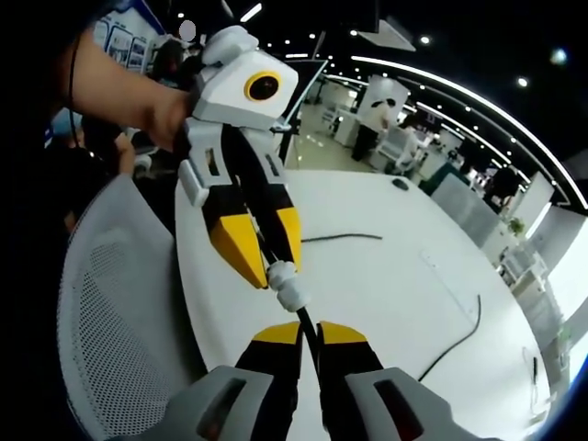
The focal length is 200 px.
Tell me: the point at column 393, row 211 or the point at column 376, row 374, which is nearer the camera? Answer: The point at column 376, row 374.
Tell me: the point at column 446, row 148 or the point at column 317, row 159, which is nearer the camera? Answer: The point at column 317, row 159.
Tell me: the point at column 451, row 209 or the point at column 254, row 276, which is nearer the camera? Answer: The point at column 254, row 276.
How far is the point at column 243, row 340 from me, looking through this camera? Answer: I'd say 9.1 inches.
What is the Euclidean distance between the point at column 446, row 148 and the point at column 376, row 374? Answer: Roughly 239.1 inches in a straight line.
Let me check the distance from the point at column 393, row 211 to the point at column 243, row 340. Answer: Roughly 24.7 inches in a straight line.
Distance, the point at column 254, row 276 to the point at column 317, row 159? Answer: I get 120.7 inches.
